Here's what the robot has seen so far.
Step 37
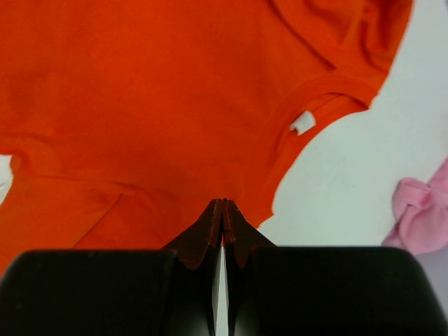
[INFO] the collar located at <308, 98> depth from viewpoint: 307 millimeters.
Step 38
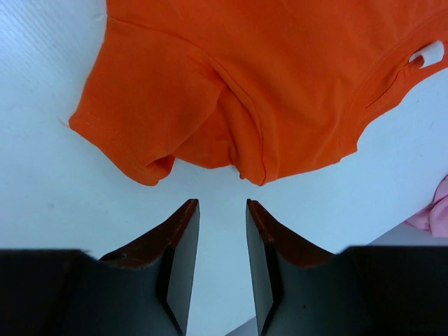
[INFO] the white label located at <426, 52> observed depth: 257 millimeters.
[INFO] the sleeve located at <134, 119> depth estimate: 191 millimeters.
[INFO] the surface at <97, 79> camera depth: 177 millimeters.
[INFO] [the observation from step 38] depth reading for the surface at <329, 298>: 49 millimeters.
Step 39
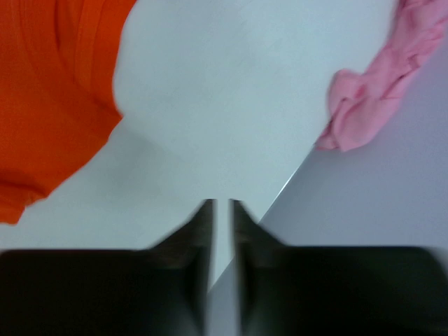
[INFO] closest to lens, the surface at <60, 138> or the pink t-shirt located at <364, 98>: The surface at <60, 138>.
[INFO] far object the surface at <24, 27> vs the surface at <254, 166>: The surface at <254, 166>.
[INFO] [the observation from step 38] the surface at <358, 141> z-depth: 298 millimeters.
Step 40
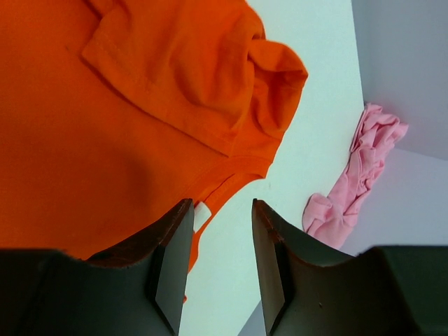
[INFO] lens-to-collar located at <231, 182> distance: 296 millimeters.
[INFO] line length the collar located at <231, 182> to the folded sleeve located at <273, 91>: 102 millimeters.
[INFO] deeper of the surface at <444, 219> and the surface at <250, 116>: The surface at <444, 219>.
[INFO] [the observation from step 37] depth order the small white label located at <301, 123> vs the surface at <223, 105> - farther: The small white label located at <301, 123>.
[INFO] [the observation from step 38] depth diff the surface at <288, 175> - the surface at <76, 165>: 74 millimeters.
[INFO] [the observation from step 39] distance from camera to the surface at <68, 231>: 246 millimeters.
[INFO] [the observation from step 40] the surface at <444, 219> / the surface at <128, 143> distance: 533 millimeters.
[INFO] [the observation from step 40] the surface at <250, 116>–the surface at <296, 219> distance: 236 millimeters.
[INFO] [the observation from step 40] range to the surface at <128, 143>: 201 millimeters.
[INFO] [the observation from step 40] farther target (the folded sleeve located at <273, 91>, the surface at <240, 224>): The surface at <240, 224>.
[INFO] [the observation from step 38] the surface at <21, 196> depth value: 206 millimeters.
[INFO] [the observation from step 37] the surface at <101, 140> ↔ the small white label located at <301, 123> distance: 213 millimeters.
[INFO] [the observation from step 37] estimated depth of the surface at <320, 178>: 352 millimeters.
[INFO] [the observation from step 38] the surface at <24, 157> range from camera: 191 millimeters.
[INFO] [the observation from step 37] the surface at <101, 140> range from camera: 238 millimeters.
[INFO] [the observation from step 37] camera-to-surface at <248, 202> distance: 311 millimeters.
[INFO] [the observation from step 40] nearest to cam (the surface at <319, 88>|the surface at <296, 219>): The surface at <319, 88>.
